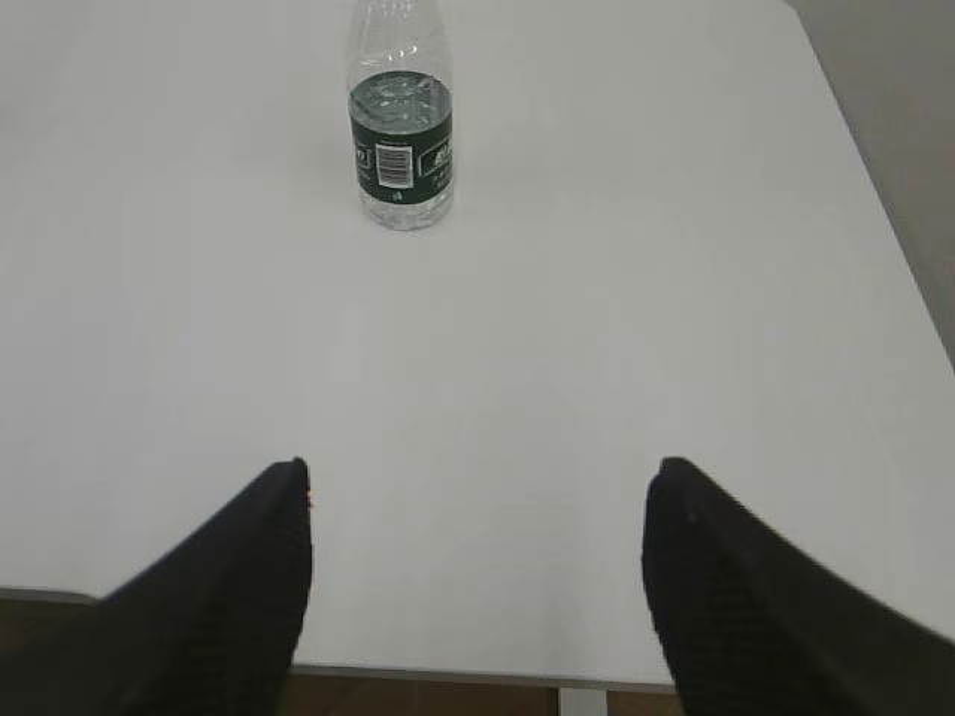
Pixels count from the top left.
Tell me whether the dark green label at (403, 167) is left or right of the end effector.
left
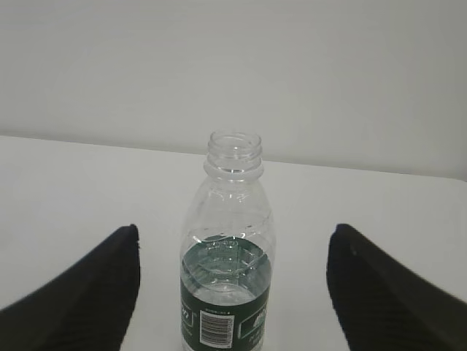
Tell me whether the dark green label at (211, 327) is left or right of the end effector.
left
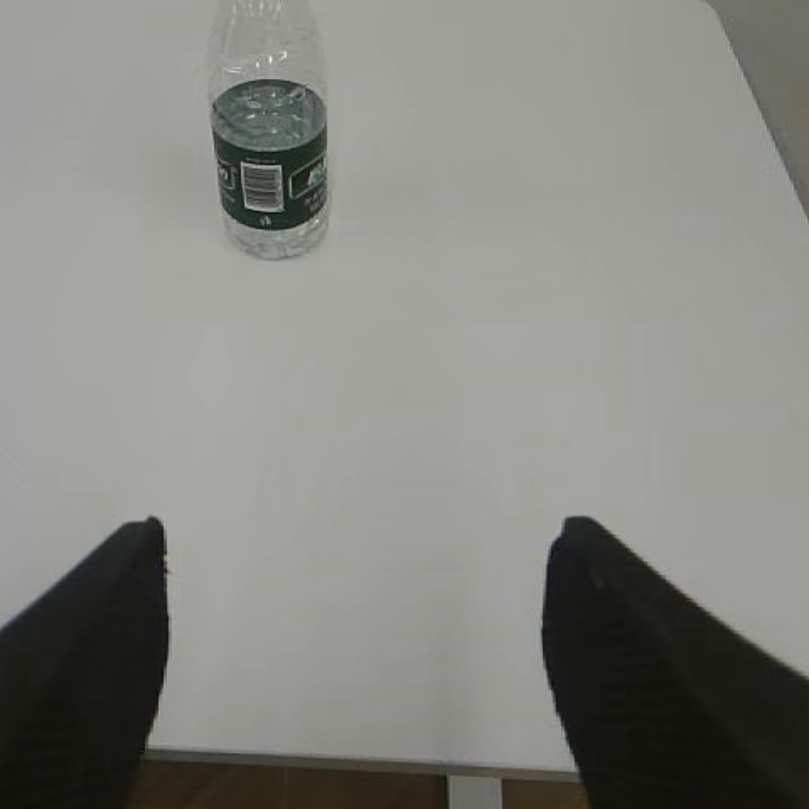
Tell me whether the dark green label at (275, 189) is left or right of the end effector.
left
